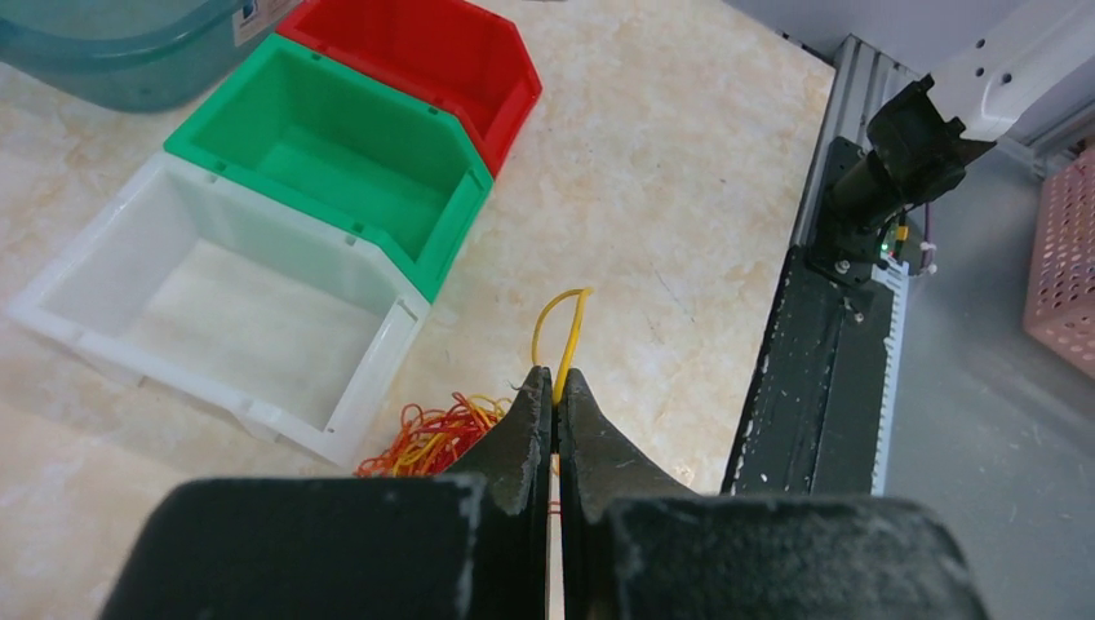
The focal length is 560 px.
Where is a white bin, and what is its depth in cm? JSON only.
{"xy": [207, 293], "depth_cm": 37.6}
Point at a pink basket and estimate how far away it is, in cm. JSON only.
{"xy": [1059, 319], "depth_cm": 55.2}
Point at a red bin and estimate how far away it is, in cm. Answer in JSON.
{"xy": [439, 48], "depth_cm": 48.8}
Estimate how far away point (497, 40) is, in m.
0.47
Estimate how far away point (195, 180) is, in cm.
33.0
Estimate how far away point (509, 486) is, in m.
0.07
